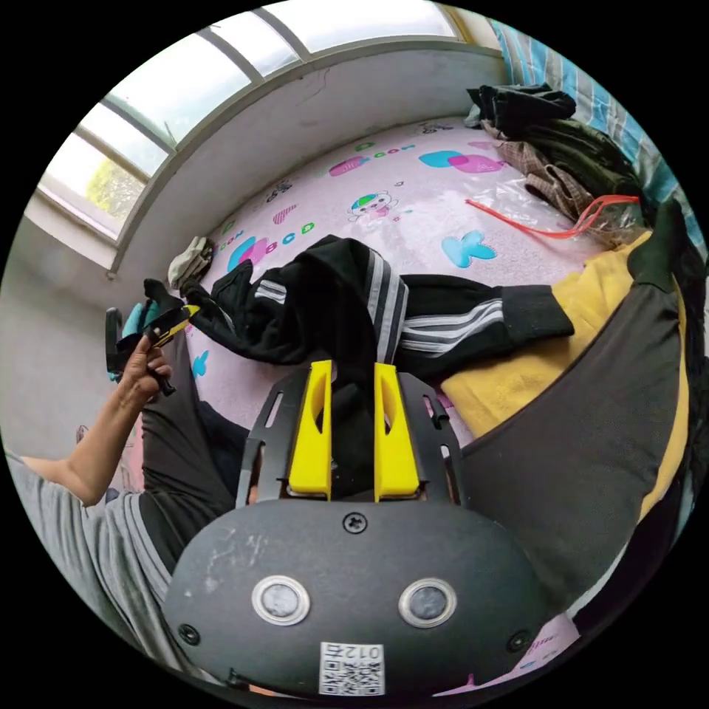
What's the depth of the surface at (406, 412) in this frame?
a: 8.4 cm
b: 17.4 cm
a
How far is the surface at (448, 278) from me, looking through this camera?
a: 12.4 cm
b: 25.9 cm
b
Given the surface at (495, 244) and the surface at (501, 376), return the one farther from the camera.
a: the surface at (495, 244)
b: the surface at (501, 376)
a
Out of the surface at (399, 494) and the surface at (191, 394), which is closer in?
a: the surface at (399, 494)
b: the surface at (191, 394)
a
